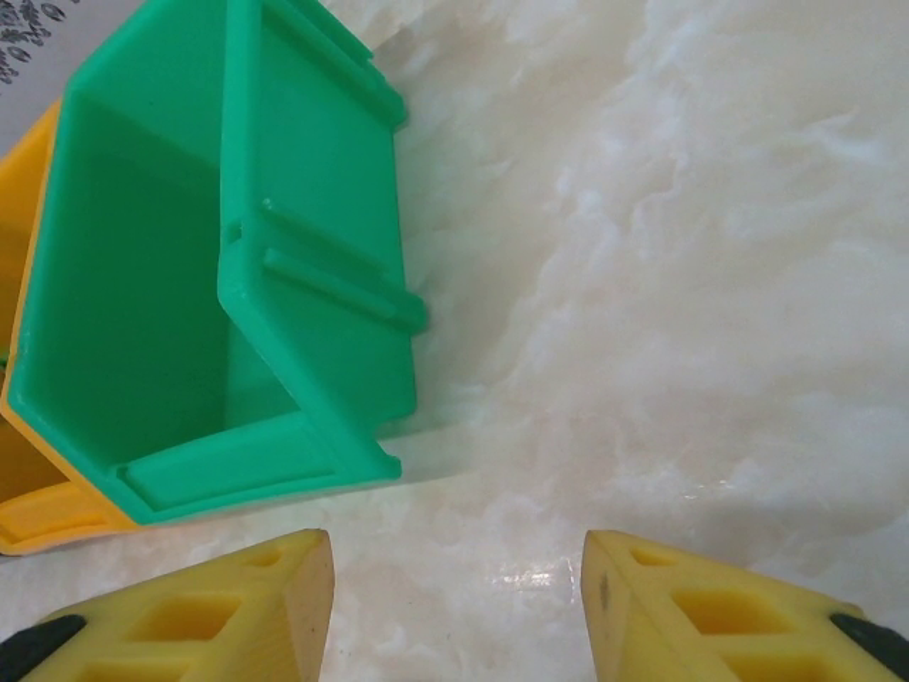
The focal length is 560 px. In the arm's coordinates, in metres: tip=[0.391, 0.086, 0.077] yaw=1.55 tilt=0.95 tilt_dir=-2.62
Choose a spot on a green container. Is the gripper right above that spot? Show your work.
Green container: at (232, 397)
Spot straight below the gripper: (604, 547)
Gap right in the picture ≈ -0.159 m
Gap up in the picture ≈ 0.060 m
Picture right, in the arm's axes = (cos(yaw), sin(yaw)) = (cos(1.55), sin(1.55)) = (0.021, 1.000)
Picture up, in the arm's axes = (-sin(yaw), cos(yaw)) = (-1.000, 0.021)
Move = gap right × picture right + gap up × picture up = -0.159 × (0.021, 1.000) + 0.060 × (-1.000, 0.021) = (-0.063, -0.158) m
Target = tip + move = (0.391, 0.086) + (-0.063, -0.158) = (0.328, -0.072) m
Distance to move = √((-0.063)² + (-0.158)²) = 0.170 m
Lined up (within 0.02 m)? 0.170 ≥ 0.02, so no
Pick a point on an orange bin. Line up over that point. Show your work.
Orange bin: at (46, 510)
Spot straight below the gripper: (604, 547)
Gap right in the picture ≈ -0.229 m
Gap up in the picture ≈ 0.012 m
Picture right, in the arm's axes = (cos(yaw), sin(yaw)) = (cos(1.55), sin(1.55)) = (0.021, 1.000)
Picture up, in the arm's axes = (-sin(yaw), cos(yaw)) = (-1.000, 0.021)
Move = gap right × picture right + gap up × picture up = -0.229 × (0.021, 1.000) + 0.012 × (-1.000, 0.021) = (-0.017, -0.229) m
Target = tip + move = (0.391, 0.086) + (-0.017, -0.229) = (0.374, -0.143) m
Distance to move = √((-0.017)² + (-0.229)²) = 0.230 m
Lined up before moving (within 0.02 m)? 0.230 ≥ 0.02, so no
